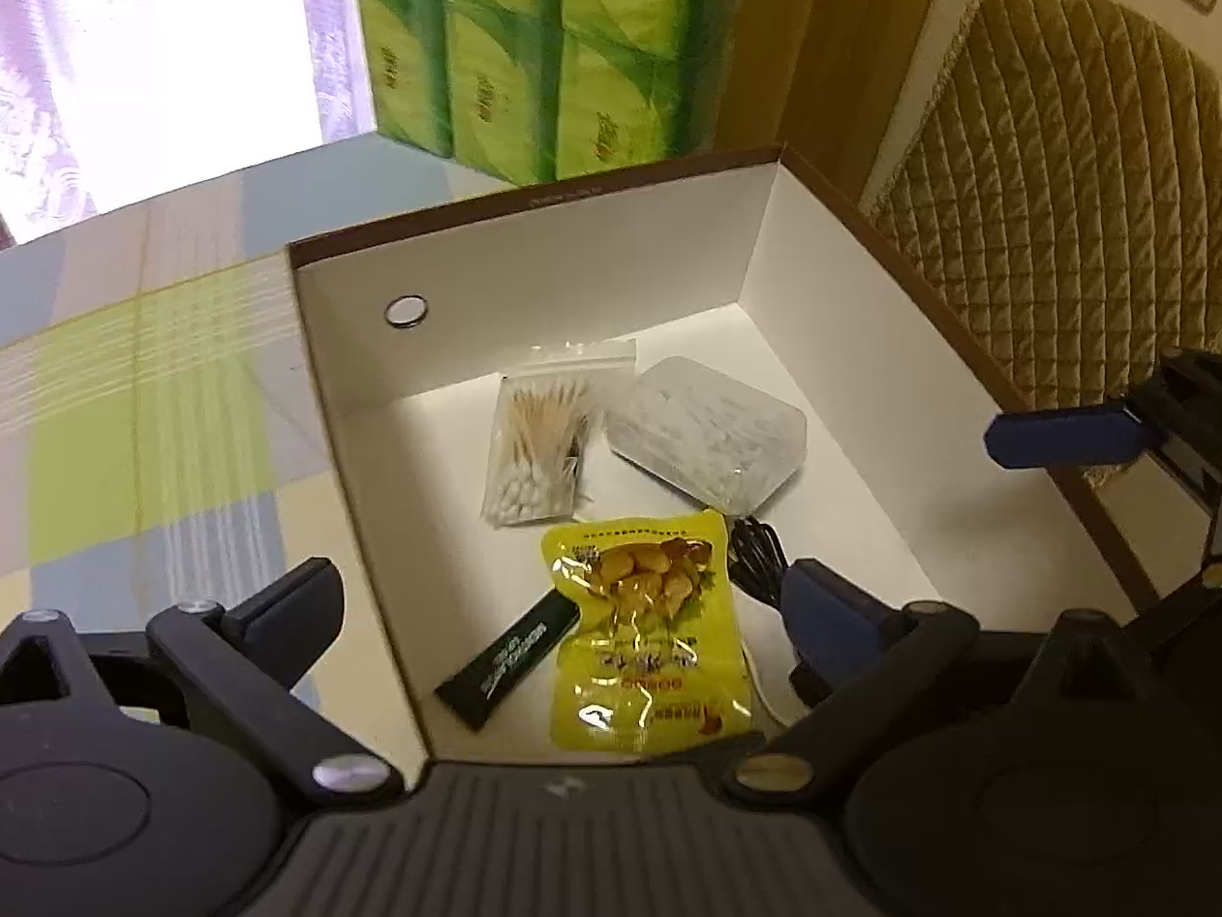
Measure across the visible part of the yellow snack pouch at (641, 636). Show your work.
Real size ≈ 7.2 cm
Endpoints: (562, 643), (738, 628)
Size in pixels = sqrt((738 - 562)^2 + (643 - 628)^2) = 177 px
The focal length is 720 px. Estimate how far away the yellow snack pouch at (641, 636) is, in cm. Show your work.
Depth = focal length * real size / size in pixels = 720 * 7.2 / 177 = 29.3 cm
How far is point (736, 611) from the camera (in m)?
0.290
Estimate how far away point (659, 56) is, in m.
0.358
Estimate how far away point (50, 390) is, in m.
0.352
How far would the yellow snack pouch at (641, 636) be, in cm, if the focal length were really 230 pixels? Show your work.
Depth = focal length * real size / size in pixels = 230 * 7.2 / 177 = 9.4 cm
